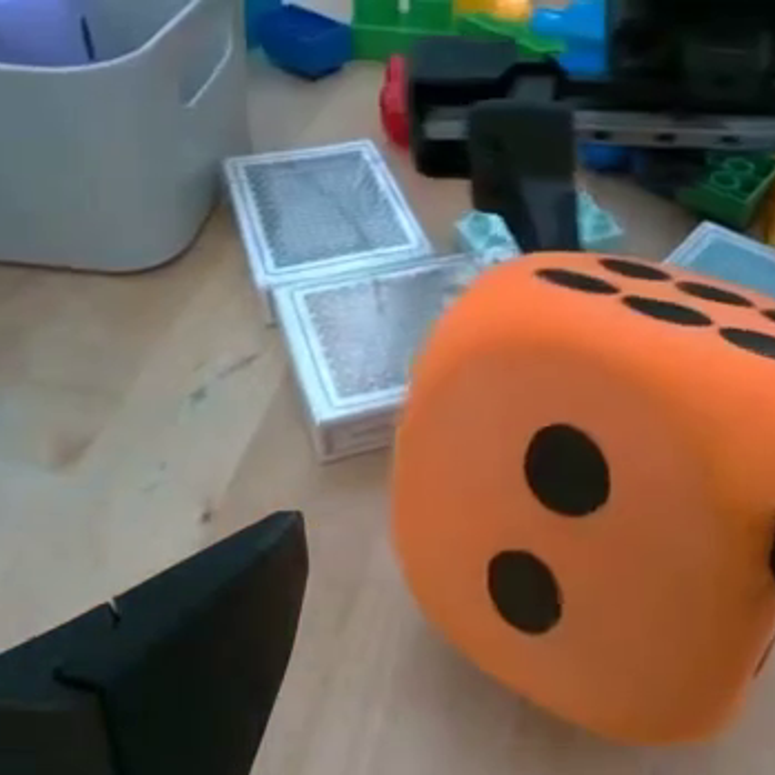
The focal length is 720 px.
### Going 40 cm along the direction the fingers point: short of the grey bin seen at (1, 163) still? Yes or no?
No

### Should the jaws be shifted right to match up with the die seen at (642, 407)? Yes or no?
Yes

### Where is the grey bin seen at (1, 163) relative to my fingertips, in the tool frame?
Left: 17 cm; up: 5 cm; forward: 16 cm

